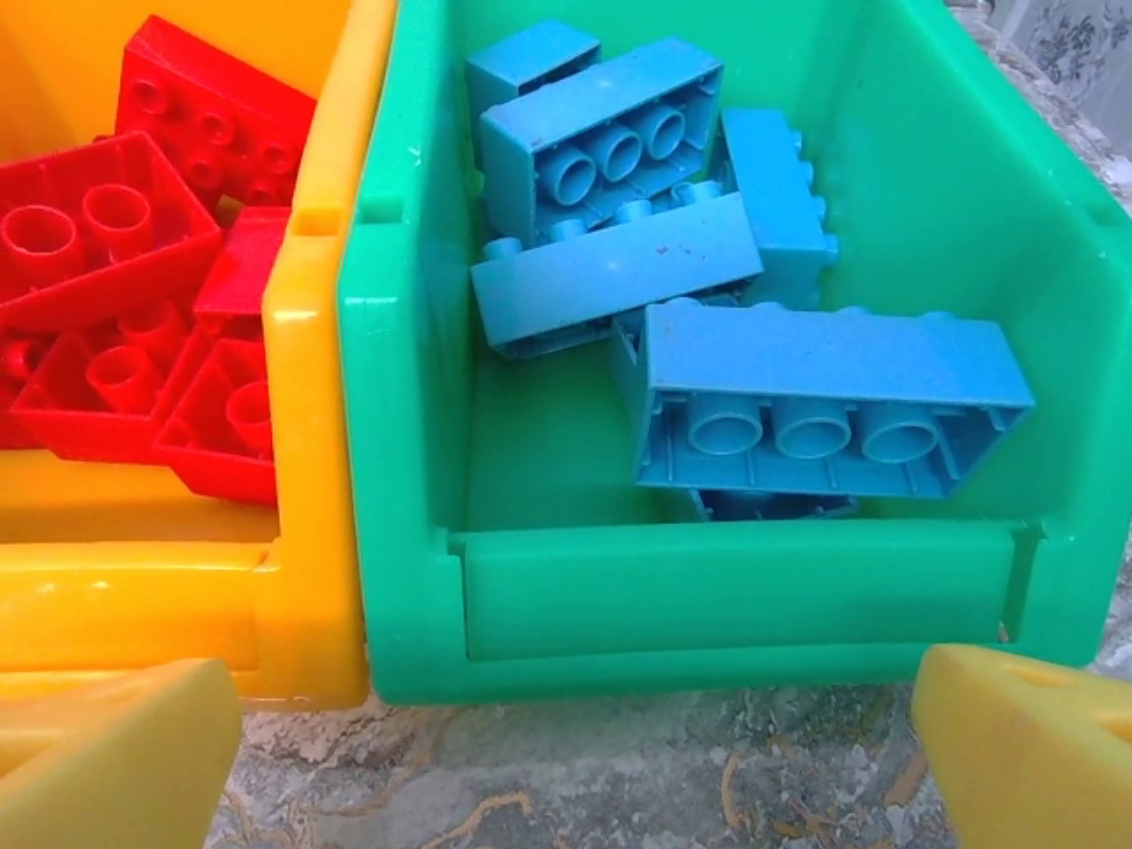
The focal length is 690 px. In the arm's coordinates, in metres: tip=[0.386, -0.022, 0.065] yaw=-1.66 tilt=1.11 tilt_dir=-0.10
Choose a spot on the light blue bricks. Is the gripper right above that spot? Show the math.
Light blue bricks: pixel (830, 398)
Spot straight below the gripper: (572, 768)
Offset right in the picture ≈ 0.043 m
Offset up in the picture ≈ 0.045 m
Picture right, in the arm's axes = (cos(yaw), sin(yaw)) = (cos(-1.66), sin(-1.66)) = (-0.089, -0.996)
Picture up, in the arm's axes = (-sin(yaw), cos(yaw)) = (0.996, -0.089)
Move = offset right × picture right + offset up × picture up = 0.043 × (-0.089, -0.996) + 0.045 × (0.996, -0.089) = (0.041, -0.047) m
New position = tip + move = (0.386, -0.022) + (0.041, -0.047) = (0.427, -0.069) m
Length of the move = √(0.041² + (-0.047)²) = 0.062 m
Lined up (within 0.02 m)? 0.062 ≥ 0.02, so no
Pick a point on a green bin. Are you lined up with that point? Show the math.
Green bin: pixel (708, 604)
Spot straight below the gripper: (572, 768)
Offset right in the picture ≈ 0.022 m
Offset up in the picture ≈ 0.016 m
Picture right, in the arm's axes = (cos(yaw), sin(yaw)) = (cos(-1.66), sin(-1.66)) = (-0.089, -0.996)
Picture up, in the arm's axes = (-sin(yaw), cos(yaw)) = (0.996, -0.089)
Move = offset right × picture right + offset up × picture up = 0.022 × (-0.089, -0.996) + 0.016 × (0.996, -0.089) = (0.014, -0.023) m
New position = tip + move = (0.386, -0.022) + (0.014, -0.023) = (0.400, -0.045) m
Length of the move = √(0.014² + (-0.023)²) = 0.027 m
Lined up (within 0.02 m)? 0.027 ≥ 0.02, so no
